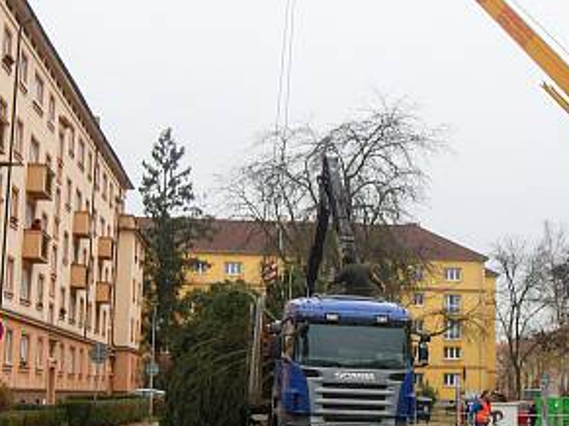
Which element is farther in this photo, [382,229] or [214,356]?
[382,229]

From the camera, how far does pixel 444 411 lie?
221 feet

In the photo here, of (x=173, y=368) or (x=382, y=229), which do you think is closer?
(x=173, y=368)

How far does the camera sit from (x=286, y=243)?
142 ft

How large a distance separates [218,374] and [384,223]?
18.9m

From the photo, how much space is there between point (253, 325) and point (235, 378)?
6.83 feet

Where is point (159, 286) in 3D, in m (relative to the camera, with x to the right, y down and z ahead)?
(-7.57, 4.44, 71.50)

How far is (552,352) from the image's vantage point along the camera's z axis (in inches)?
2909

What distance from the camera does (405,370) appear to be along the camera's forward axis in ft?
61.9

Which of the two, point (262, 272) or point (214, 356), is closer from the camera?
point (214, 356)

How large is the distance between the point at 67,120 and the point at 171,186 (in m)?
19.6

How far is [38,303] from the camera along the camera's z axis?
159 feet

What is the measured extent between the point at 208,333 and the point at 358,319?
28.3 feet

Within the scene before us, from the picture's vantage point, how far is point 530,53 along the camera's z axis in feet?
76.6

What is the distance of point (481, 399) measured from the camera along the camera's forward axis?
105 feet

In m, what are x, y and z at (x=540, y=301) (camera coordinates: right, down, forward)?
(16.72, 5.80, 74.47)

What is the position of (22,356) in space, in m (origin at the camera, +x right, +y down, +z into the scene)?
(-10.02, 5.50, 45.57)

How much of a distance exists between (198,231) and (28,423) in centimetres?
4899

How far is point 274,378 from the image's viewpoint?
20.5m

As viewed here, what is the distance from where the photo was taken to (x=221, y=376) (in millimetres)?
26040

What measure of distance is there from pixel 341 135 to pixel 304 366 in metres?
26.7
